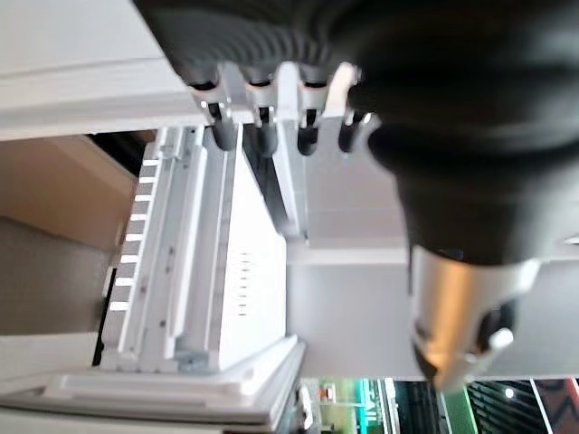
| nearer of the point at <459, 353> and the point at <362, 100> | point at <362, 100> |
| depth to the point at <488, 243> (mm) | 66 |
| more distant of the point at <119, 48> / the point at <457, 238> | point at <119, 48> |
| straight-line distance the point at <488, 243> to the point at <544, 80> (mm) | 35 |
| measured depth of the point at <544, 80> (mm) | 43 |
